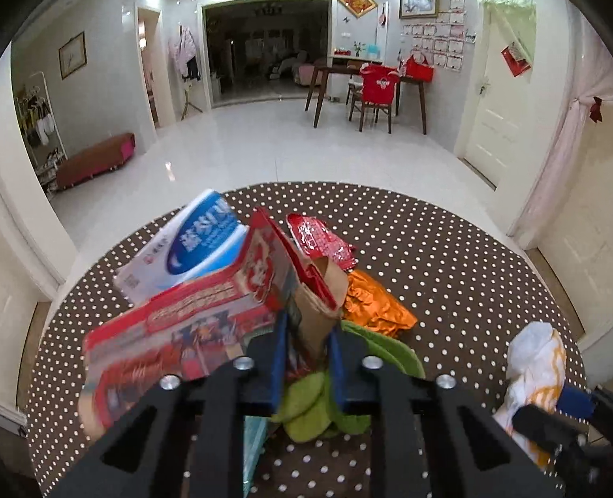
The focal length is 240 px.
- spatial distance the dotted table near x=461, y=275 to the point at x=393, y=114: 3.7m
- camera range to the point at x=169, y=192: 1.6m
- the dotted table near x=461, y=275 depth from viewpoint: 0.2m
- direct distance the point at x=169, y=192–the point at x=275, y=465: 1.9m
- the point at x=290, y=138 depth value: 2.2m
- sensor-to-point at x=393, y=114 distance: 3.1m
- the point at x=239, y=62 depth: 3.8m
